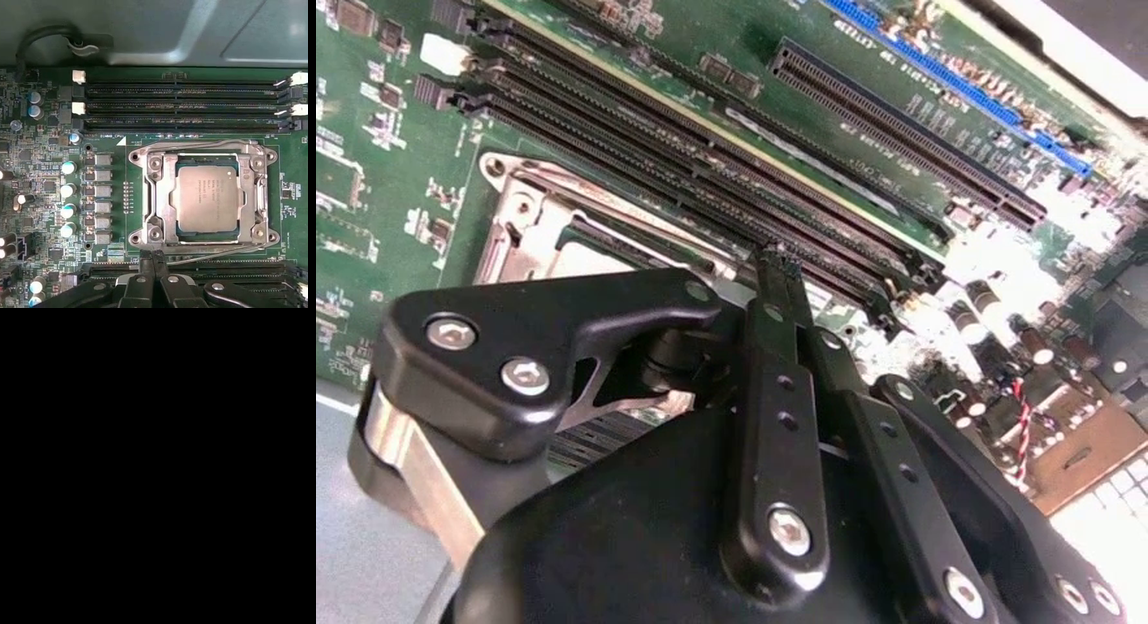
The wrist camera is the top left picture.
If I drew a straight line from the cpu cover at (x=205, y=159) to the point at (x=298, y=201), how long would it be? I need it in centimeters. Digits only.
7.3
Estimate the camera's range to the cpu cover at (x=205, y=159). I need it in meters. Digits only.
0.175
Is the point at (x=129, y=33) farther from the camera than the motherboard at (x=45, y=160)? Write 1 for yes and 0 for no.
0
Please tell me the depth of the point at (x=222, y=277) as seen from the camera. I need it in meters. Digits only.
0.171
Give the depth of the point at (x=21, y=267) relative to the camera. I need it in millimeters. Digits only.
162
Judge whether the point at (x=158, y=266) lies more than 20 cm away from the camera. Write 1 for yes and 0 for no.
0
